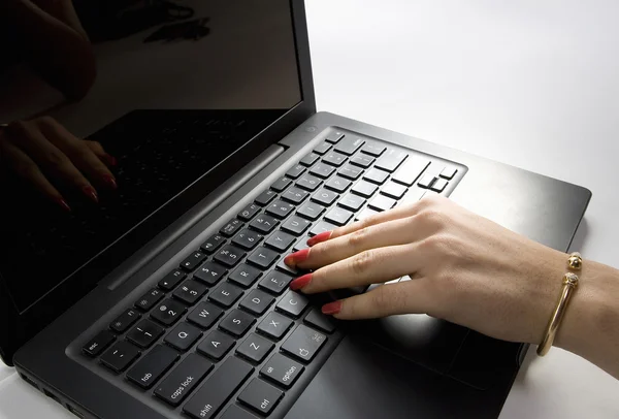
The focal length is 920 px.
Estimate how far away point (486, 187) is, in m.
0.62
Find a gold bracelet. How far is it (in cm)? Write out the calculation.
Pixel: (561, 302)
Edges: (542, 355), (579, 254)
Size in pixels = √((579 − 542)² + (355 − 254)²) = 108 px
Physical size ≈ 5.8 cm
Distance from the camera = focal length × physical size ÷ size in pixels = 920 × 5.8 ÷ 108 = 49.4 cm
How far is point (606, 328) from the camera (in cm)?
49.1
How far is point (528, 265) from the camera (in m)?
0.51
